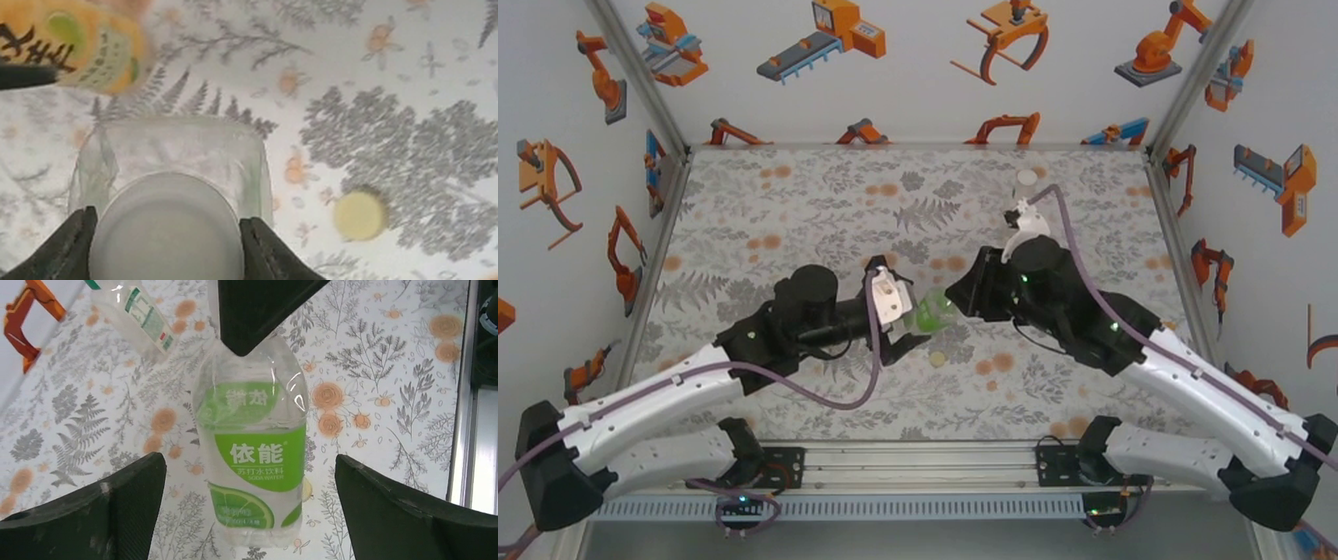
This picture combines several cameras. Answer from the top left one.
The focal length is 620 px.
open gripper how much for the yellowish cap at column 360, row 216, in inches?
Maybe 1.3in.
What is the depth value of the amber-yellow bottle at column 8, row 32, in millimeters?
It's about 347mm away.
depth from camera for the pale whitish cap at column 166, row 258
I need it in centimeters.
Depth: 12.5cm.
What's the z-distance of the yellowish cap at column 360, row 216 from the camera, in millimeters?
Maybe 376mm.
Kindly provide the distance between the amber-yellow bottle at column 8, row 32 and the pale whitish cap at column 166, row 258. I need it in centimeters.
Around 25.5cm.
